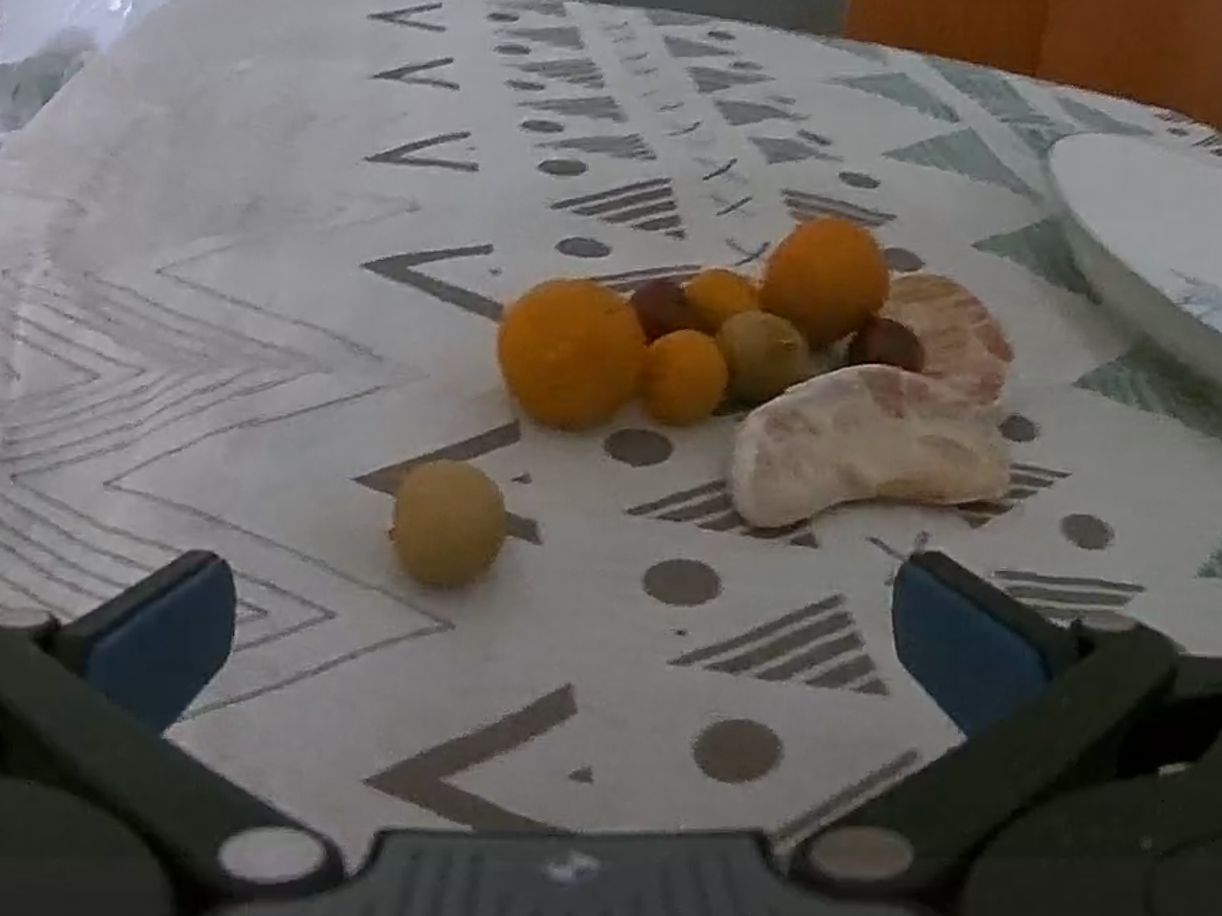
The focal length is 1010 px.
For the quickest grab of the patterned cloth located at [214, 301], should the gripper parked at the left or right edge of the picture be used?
left
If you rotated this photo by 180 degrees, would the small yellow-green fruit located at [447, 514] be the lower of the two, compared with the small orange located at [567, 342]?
no
